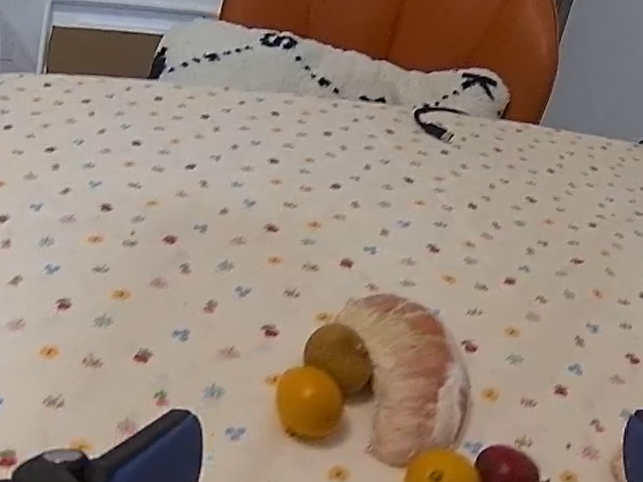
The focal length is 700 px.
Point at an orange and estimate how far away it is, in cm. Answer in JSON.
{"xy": [310, 400], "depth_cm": 23.7}
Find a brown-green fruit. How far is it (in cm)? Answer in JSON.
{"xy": [338, 358], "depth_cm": 25.9}
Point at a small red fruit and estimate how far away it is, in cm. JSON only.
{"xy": [507, 480], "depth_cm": 22.5}
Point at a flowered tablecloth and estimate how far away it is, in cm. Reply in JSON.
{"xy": [125, 227], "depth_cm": 33.1}
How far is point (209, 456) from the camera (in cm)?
22.4
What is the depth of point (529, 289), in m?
0.373
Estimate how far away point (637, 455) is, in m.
0.130
